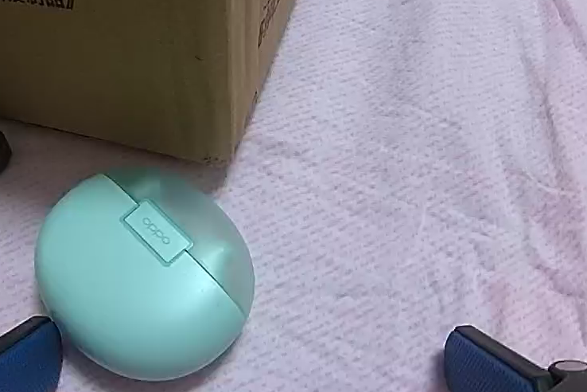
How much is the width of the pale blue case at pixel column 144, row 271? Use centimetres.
Roughly 4.9 centimetres

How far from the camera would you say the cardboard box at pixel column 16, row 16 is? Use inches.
Roughly 5.3 inches

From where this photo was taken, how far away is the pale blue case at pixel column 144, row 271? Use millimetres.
Roughly 136 millimetres

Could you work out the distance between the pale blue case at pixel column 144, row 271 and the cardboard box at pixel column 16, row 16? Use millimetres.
Roughly 70 millimetres

